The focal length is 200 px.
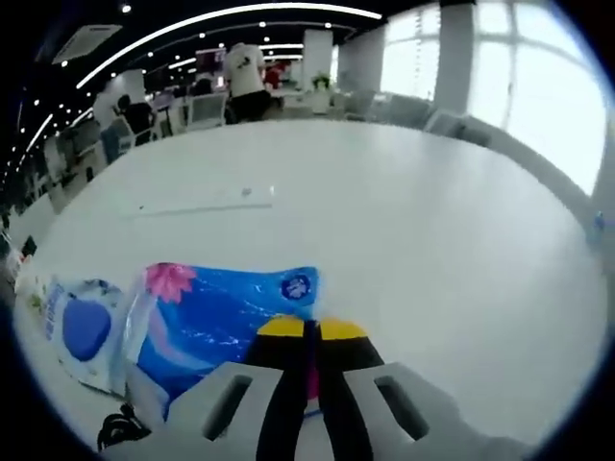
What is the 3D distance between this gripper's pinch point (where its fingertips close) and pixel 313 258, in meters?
0.076

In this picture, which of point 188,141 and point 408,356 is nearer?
point 408,356

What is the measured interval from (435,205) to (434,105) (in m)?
2.733

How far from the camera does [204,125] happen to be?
1.784 meters

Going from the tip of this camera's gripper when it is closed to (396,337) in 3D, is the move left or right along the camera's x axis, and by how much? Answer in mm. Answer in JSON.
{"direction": "right", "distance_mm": 56}

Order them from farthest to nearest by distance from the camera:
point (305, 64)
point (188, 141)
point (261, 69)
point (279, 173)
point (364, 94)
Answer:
point (305, 64)
point (364, 94)
point (261, 69)
point (188, 141)
point (279, 173)

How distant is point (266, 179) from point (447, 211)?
30.2cm

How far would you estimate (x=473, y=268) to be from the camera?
7.32 inches

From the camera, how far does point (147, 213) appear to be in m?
0.250

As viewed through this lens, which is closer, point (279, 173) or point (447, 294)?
point (447, 294)

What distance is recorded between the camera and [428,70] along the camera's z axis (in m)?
1.876

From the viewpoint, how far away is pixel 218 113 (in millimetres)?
1828

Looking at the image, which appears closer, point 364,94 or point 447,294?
point 447,294

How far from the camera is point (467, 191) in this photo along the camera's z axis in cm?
34.3

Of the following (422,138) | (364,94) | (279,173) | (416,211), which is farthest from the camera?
(364,94)

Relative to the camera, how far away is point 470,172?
44.6cm

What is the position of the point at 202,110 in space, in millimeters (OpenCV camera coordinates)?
(-1136, -1206, 1650)

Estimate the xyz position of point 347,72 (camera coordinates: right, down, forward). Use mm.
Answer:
(995, -4303, 4436)

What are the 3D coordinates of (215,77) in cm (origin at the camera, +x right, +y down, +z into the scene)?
(-136.5, -213.1, 208.6)

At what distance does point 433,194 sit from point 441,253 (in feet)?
0.510

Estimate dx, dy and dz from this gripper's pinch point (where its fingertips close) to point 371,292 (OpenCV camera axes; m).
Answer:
(0.042, 0.003, 0.042)

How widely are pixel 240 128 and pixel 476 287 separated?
2.610ft

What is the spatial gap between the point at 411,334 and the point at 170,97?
141.03 inches

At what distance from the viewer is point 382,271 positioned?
0.188m

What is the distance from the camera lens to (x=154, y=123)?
6.438ft

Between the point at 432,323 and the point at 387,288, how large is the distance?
0.055m

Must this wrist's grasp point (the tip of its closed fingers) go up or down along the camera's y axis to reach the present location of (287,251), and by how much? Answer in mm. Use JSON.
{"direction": "up", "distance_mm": 31}
